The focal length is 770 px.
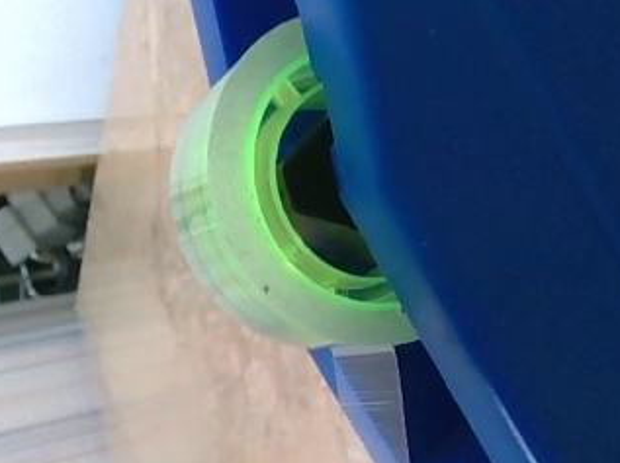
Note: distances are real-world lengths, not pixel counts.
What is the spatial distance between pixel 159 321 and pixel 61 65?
250 mm

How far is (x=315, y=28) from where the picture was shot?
9.4 centimetres

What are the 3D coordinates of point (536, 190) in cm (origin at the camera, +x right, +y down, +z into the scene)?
(2.7, -0.5, 9.0)

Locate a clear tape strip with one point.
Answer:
(380, 407)

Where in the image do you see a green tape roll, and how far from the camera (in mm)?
[249, 192], 96 mm

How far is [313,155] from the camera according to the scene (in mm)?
98

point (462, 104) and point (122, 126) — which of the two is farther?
point (122, 126)

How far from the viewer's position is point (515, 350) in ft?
0.28

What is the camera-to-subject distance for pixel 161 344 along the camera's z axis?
0.55 meters

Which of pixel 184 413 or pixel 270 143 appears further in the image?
pixel 184 413

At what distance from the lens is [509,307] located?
0.286 ft

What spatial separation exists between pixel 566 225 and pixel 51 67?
62.4 centimetres

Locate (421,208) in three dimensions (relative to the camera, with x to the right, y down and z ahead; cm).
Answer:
(1.3, -0.3, 8.6)

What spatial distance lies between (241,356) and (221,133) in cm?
29.1

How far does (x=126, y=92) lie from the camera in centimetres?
51.2

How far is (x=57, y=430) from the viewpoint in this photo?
0.93 metres

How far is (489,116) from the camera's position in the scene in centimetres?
9.0

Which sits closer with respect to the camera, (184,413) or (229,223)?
(229,223)

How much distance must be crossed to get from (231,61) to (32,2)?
0.50 m
